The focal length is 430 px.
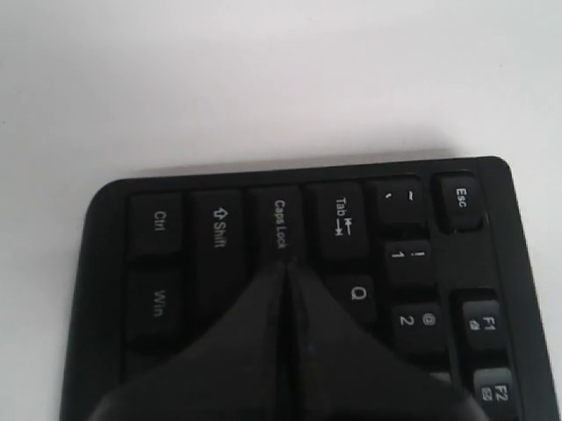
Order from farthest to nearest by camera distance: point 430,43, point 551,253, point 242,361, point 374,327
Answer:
point 430,43
point 551,253
point 374,327
point 242,361

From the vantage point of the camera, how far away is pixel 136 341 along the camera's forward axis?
0.123m

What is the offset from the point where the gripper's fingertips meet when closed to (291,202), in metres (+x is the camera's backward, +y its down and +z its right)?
(-0.013, -0.031, 0.002)

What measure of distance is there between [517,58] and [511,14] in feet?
0.067

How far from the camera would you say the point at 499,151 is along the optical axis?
161mm

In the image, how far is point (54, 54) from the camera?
0.166m

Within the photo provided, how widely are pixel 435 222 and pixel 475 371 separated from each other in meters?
0.043

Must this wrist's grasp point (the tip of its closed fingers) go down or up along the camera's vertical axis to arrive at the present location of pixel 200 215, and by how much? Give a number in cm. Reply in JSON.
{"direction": "up", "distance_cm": 2.7}

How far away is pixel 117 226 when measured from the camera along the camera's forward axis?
134 mm

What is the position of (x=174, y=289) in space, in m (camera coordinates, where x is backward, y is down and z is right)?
(-0.126, 0.028, -0.031)

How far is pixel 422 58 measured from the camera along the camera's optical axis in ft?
0.561

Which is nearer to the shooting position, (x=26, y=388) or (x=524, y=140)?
(x=26, y=388)

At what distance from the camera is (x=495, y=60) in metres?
0.172

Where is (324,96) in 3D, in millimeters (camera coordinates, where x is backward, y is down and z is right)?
(-165, -37, 17)

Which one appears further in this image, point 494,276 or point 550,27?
point 550,27

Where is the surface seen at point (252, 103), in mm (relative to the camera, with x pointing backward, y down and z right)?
(-163, -34, -10)

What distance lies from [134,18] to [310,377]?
0.158 metres

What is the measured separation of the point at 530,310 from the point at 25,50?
0.642 ft

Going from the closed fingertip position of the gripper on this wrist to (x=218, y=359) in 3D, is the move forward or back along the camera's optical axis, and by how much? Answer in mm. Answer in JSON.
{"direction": "back", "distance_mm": 53}

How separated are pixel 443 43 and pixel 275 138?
7.8 cm

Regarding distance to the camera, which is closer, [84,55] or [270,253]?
[270,253]

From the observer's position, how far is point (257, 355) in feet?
0.224

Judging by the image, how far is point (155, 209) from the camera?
0.133m

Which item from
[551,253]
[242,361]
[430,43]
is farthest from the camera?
[430,43]

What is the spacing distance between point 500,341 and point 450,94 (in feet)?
0.299

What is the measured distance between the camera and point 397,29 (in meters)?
0.174

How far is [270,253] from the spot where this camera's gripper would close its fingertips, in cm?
1.8
